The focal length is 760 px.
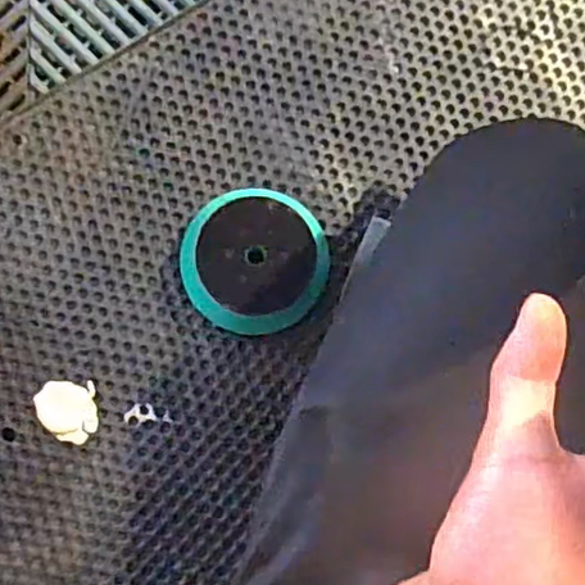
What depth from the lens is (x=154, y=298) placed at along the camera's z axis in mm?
503

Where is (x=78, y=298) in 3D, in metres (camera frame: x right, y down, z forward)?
(-0.142, 0.004, 0.496)

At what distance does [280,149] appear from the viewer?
524 mm

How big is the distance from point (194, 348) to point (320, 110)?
0.609 ft

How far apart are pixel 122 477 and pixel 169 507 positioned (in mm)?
37

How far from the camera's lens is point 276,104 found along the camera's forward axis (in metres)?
0.527

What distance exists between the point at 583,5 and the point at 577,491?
0.423 metres

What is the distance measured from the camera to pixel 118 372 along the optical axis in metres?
0.494

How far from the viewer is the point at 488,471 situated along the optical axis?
0.253 metres

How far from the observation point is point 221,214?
1.595 ft

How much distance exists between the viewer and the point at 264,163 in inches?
20.58

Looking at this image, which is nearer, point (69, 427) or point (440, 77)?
point (69, 427)

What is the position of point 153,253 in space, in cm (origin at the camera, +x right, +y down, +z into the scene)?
(-9.4, -2.6, 50.7)

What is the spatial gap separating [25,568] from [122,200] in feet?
0.812

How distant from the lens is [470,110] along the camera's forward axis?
0.540 m

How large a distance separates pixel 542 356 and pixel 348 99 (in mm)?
311

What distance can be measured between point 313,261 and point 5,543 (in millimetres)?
270

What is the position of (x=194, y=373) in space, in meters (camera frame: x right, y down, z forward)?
(-0.066, 0.055, 0.499)

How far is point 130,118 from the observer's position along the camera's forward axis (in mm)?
512
